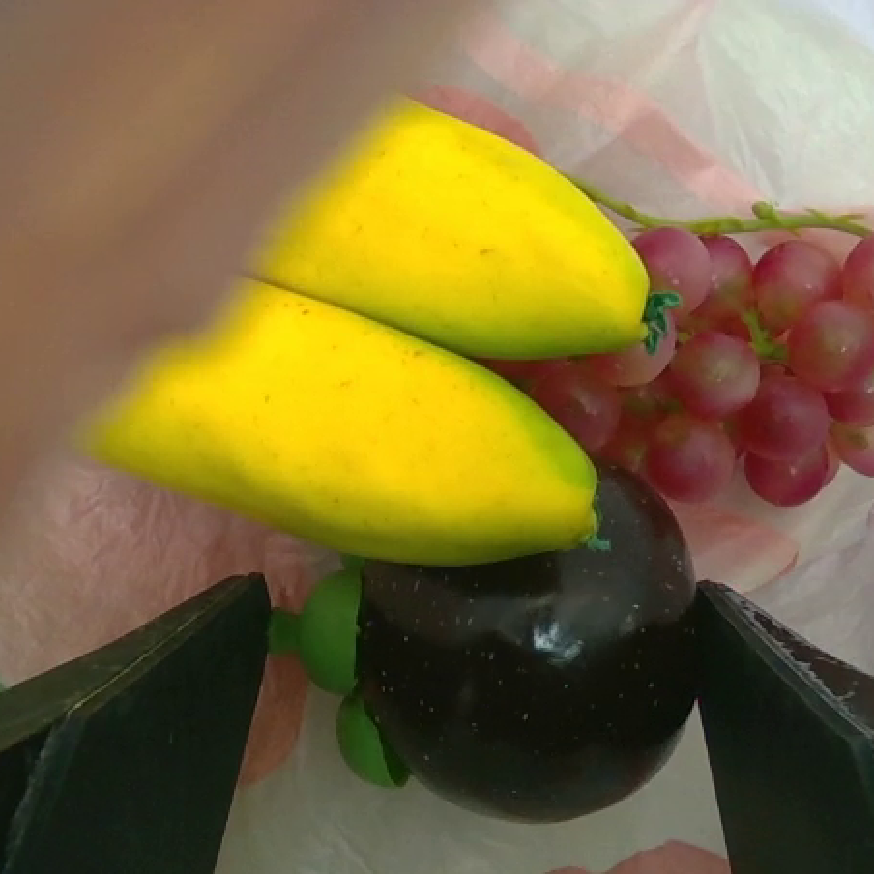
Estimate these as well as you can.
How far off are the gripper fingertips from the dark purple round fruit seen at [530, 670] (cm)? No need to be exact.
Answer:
4 centimetres
